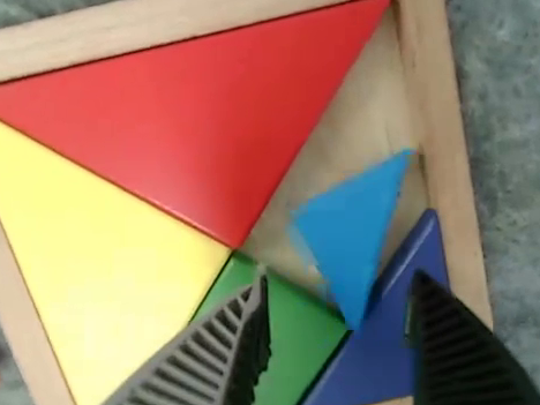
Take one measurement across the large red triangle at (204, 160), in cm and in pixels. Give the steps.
Actual size: about 4.6 cm
Opposite edges: (177, 43), (223, 242)
Size in the image = sqrt((223 - 177)^2 + (242 - 43)^2) = 204 px
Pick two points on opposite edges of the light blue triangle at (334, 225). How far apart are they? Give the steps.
Actual size: about 2.4 cm
Opposite edges: (293, 212), (386, 241)
Size in the image = sqrt((386 - 293)^2 + (241 - 212)^2) = 97 px
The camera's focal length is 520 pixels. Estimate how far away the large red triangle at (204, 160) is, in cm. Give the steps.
Distance from the camera = focal length * actual size / size in the image = 520 * 4.6 / 204 = 11.7 cm
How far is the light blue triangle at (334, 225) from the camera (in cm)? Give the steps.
Distance from the camera = focal length * actual size / size in the image = 520 * 2.4 / 97 = 12.9 cm
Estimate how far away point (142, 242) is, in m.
0.126
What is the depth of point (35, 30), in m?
0.114
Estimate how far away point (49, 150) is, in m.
0.120
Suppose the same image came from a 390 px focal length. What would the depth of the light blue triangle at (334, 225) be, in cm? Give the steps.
Distance from the camera = focal length * actual size / size in the image = 390 * 2.4 / 97 = 9.6 cm
